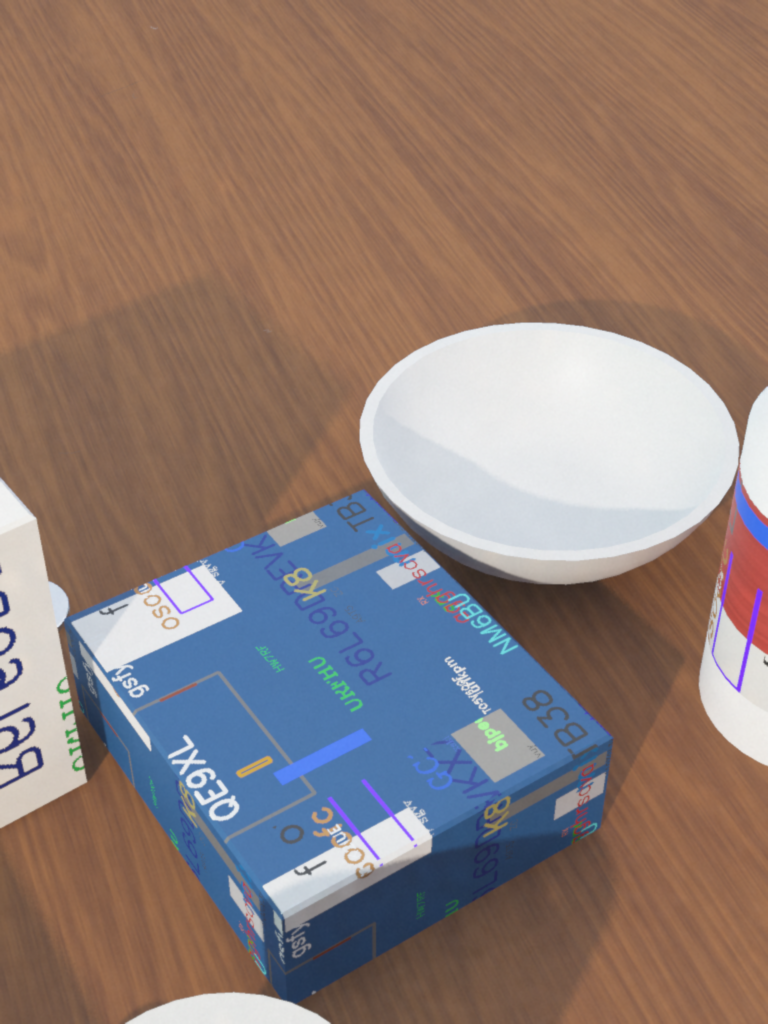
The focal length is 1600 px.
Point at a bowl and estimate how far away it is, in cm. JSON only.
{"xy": [548, 450], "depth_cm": 40.2}
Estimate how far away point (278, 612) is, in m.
0.324
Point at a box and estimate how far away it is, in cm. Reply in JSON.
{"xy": [336, 737], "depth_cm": 30.0}
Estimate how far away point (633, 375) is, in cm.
39.9
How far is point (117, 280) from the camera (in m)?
0.467
